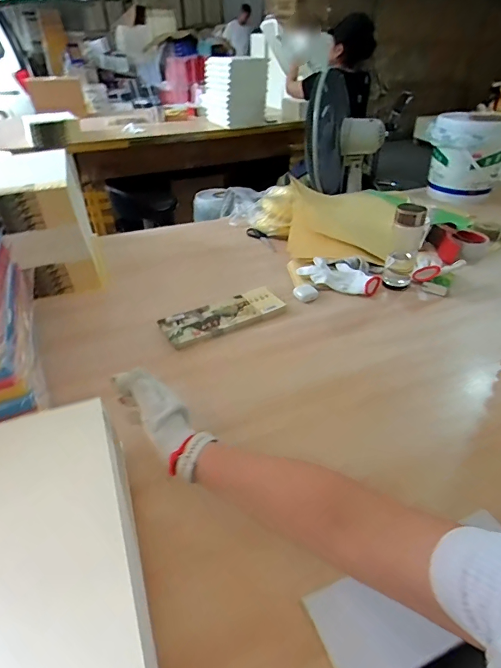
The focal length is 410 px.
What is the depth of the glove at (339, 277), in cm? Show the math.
Endpoints: (296, 272), (381, 279)
Physical span ≈ 20.5 cm
Apparent span = √((381 - 296)² + (279 - 272)²) = 85 px
Distance = focal length · physical span / apparent span = 410 · 20.5 / 85 = 98.9 cm
